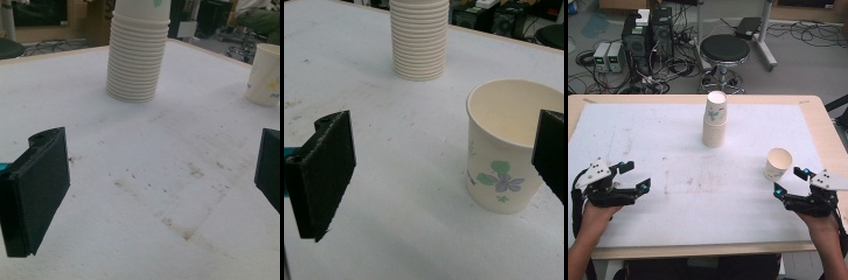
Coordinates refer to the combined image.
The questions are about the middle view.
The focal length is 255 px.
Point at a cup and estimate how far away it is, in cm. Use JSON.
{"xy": [509, 154], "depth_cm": 14.7}
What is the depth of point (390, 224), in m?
0.186
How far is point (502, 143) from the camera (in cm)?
14.2
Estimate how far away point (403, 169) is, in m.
0.224
